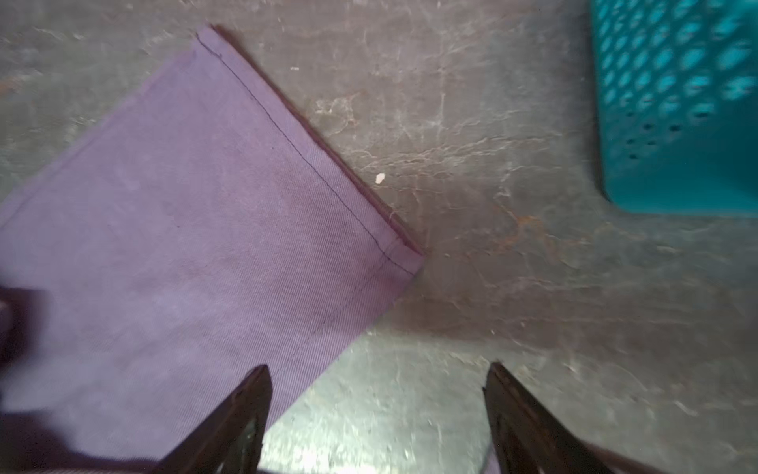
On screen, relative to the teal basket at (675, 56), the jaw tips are lower.
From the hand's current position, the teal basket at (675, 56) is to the right.
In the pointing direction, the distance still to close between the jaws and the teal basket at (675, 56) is 7.3 centimetres.
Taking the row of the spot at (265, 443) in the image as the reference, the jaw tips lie above it.
